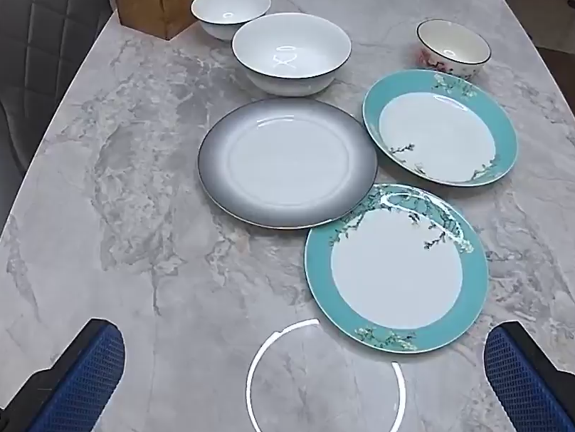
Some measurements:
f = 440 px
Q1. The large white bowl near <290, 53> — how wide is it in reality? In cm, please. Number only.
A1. 15.6

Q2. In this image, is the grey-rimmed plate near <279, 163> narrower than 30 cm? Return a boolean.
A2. true

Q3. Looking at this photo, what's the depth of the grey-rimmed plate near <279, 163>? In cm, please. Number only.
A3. 50.2

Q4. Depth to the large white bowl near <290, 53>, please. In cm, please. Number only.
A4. 62.8

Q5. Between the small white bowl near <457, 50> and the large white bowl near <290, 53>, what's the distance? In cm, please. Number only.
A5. 25.0

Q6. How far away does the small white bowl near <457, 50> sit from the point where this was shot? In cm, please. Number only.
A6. 60.3

